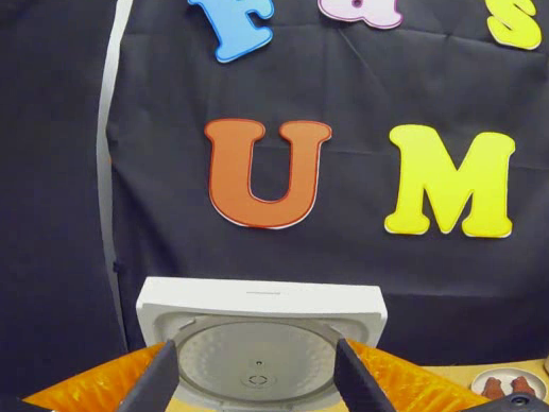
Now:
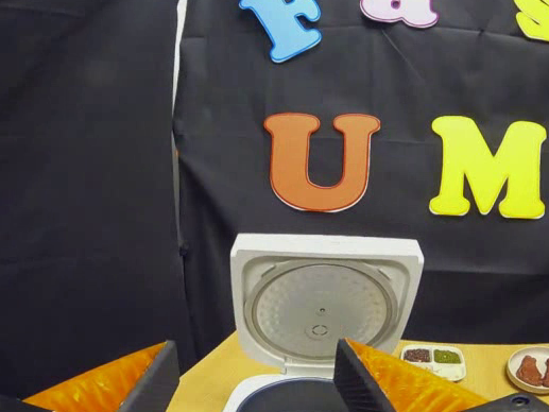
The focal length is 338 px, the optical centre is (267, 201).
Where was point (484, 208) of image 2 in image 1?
[446, 226]
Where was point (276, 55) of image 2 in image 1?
[222, 55]
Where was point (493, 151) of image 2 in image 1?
[456, 164]
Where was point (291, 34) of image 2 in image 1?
[240, 32]
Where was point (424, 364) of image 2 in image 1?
hidden
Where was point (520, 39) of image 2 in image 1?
[490, 45]
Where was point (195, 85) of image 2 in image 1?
[134, 86]
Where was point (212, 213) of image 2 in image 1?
[147, 227]
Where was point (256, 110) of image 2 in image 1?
[197, 115]
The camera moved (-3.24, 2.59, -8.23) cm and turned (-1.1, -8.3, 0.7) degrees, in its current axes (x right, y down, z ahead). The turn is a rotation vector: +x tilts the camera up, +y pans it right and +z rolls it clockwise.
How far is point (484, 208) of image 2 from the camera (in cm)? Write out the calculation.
Same point in image 1: (446, 226)
Lens distortion: too large to triangulate
Depth by eye ≈ 74.6 cm
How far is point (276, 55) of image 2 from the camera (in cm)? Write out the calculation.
Same point in image 1: (222, 55)
Lens distortion: too large to triangulate
Depth by eye ≈ 90.4 cm
